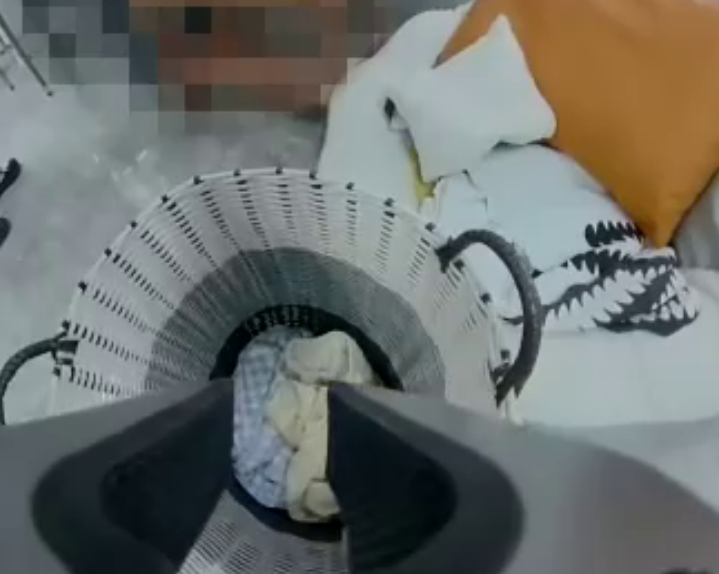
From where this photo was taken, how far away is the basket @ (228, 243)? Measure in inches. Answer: 15.6
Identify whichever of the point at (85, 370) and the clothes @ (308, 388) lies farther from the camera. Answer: clothes @ (308, 388)
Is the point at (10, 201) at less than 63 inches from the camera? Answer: yes
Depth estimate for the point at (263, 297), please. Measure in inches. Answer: 19.9
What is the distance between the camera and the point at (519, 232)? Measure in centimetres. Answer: 48.6
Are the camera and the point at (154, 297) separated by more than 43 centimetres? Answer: no
